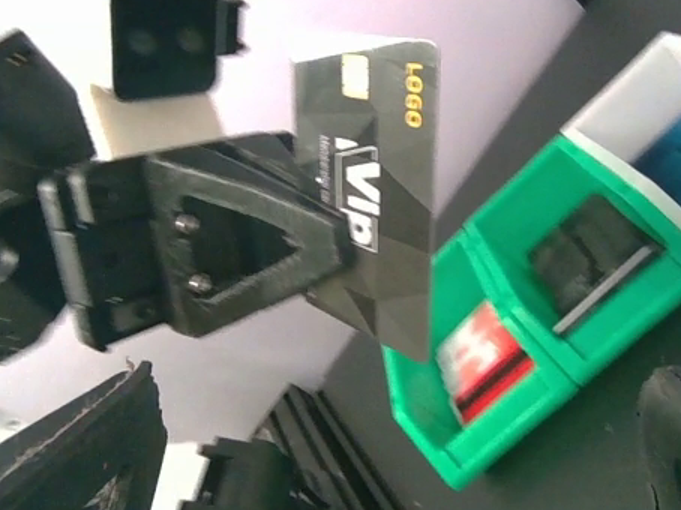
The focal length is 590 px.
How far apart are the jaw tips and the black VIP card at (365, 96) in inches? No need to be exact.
3 inches

